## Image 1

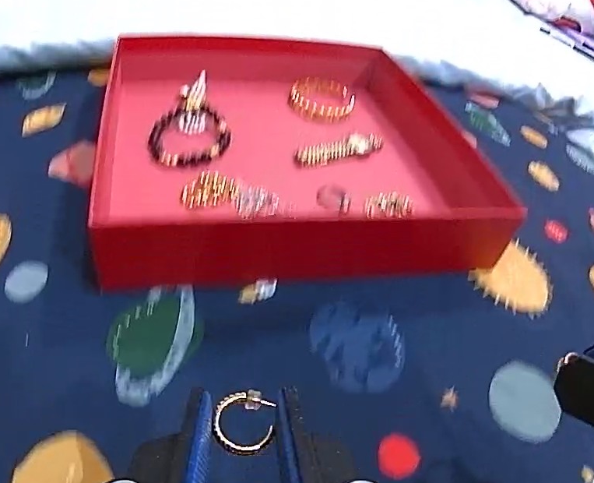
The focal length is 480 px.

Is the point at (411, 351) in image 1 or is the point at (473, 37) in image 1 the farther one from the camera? the point at (473, 37) in image 1
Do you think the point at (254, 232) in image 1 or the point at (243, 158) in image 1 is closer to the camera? the point at (254, 232) in image 1
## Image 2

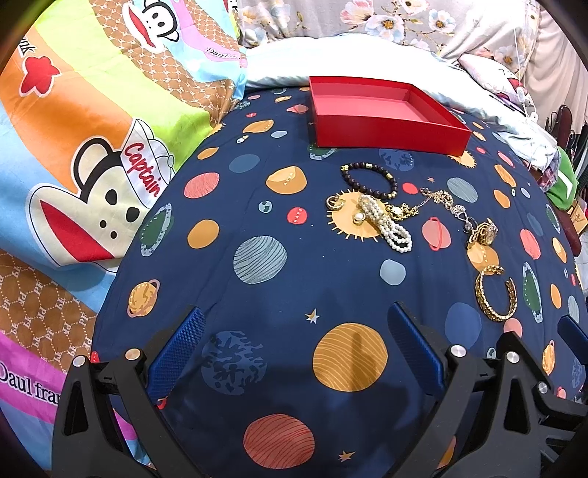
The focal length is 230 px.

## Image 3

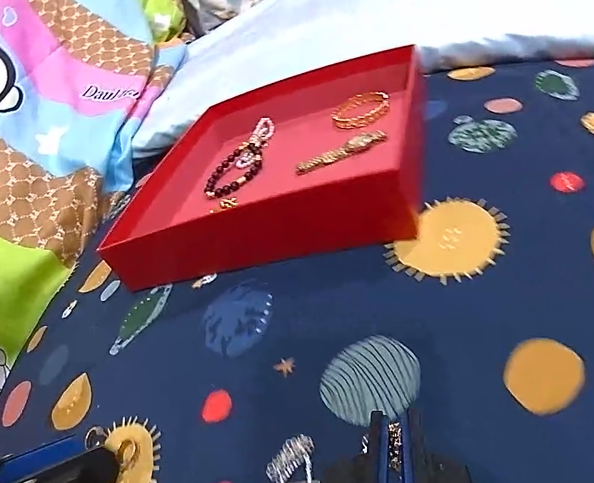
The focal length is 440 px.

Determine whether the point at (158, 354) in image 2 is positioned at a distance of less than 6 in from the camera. yes
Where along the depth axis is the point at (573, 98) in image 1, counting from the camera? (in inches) 21.9 in
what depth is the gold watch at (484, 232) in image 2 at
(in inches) 7.1 in
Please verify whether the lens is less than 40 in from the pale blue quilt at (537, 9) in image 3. yes
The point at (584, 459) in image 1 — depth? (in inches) 8.2 in
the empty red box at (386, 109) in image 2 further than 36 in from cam no
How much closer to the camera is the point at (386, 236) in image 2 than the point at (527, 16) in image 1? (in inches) 27.0 in
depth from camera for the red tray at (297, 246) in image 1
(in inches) 9.4 in
